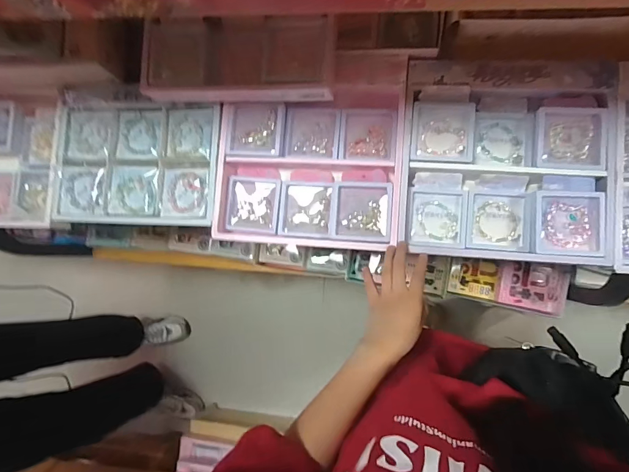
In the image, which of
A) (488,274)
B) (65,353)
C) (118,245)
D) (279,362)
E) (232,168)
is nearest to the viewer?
(232,168)

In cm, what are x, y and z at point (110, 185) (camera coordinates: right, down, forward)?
(-34.0, -8.5, 63.5)

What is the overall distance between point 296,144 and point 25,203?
0.51m

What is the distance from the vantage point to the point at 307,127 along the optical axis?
0.61 m

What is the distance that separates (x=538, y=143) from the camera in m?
0.50

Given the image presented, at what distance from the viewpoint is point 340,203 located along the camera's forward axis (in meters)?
0.55

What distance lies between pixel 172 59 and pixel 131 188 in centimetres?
22.0

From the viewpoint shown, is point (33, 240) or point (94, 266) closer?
point (33, 240)

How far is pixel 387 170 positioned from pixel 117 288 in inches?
43.16

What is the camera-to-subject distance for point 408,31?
0.54 metres

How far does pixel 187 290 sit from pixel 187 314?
0.09 m

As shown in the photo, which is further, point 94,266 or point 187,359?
point 187,359

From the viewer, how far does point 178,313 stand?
1.38 meters

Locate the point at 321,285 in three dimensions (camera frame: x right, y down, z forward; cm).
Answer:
(2.7, 17.2, 124.9)

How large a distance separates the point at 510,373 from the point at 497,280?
37.5cm

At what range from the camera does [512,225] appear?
519 mm

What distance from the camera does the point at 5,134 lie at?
693 millimetres

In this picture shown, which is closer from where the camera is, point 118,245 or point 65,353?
point 118,245

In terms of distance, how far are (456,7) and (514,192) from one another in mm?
308

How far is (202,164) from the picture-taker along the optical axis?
603 millimetres

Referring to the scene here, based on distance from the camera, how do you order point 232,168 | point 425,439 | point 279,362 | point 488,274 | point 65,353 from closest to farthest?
point 425,439, point 232,168, point 488,274, point 65,353, point 279,362

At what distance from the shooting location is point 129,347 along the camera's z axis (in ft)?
4.18

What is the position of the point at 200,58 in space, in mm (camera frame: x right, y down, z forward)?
(-170, -267, 556)
